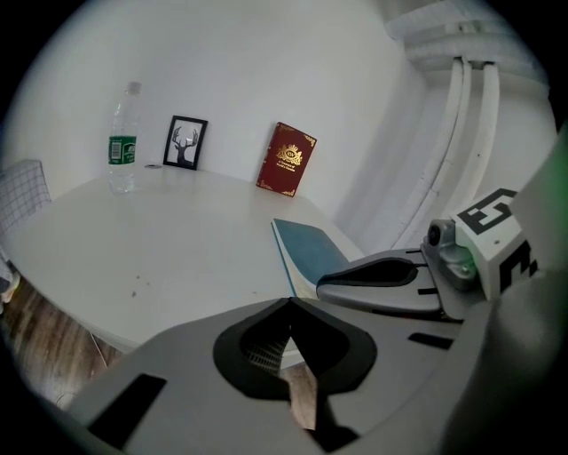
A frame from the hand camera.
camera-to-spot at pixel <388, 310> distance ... 67 millimetres.
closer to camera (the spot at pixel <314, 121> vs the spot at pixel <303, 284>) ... The spot at pixel <303, 284>.
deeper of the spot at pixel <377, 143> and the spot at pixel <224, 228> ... The spot at pixel <377, 143>.
